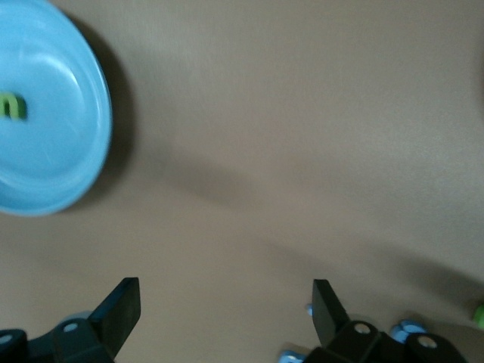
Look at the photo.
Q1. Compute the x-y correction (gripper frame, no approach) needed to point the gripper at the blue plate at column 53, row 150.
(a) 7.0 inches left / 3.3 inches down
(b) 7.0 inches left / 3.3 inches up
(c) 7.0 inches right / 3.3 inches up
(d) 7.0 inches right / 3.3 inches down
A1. b

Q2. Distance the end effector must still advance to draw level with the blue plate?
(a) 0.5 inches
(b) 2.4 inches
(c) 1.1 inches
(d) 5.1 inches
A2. d

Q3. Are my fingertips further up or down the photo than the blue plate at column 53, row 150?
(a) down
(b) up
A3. a

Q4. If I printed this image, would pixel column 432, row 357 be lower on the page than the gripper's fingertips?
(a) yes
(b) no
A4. a

